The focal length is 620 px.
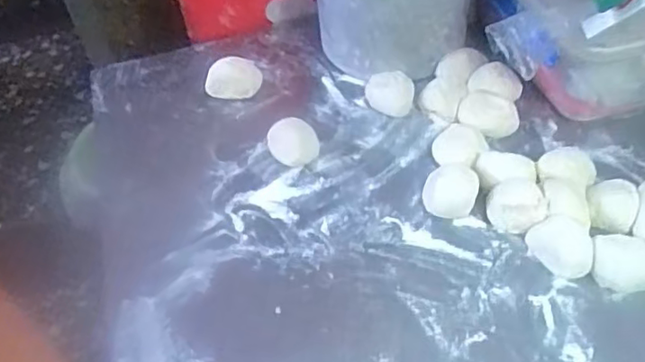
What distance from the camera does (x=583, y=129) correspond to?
0.71 meters

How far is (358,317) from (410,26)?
0.36m

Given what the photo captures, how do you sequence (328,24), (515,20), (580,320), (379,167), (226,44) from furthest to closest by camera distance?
(226,44)
(328,24)
(379,167)
(515,20)
(580,320)

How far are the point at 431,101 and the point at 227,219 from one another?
285mm

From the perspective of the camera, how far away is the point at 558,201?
0.62m

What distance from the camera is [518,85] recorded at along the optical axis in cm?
74.9

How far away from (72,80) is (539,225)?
2011mm

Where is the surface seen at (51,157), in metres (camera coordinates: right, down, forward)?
(-0.904, -0.080, 2.072)

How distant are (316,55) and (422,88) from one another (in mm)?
158

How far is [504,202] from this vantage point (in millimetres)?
642

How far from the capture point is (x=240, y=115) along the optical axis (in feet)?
2.63

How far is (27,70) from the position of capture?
2.33 metres

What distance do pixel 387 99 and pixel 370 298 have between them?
0.892ft

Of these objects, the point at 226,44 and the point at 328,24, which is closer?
the point at 328,24

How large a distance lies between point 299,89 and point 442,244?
29.7 centimetres

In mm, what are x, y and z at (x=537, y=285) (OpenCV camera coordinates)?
(206, 100, 596)

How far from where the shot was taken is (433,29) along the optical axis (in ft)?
2.45

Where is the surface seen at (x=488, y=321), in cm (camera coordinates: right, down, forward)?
(15.5, 13.1, 57.7)

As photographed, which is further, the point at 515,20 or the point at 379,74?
the point at 379,74

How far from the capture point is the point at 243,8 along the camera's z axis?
94.1 centimetres

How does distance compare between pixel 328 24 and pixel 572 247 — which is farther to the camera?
pixel 328 24

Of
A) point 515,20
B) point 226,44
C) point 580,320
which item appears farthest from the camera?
point 226,44

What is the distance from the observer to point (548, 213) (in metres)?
0.62
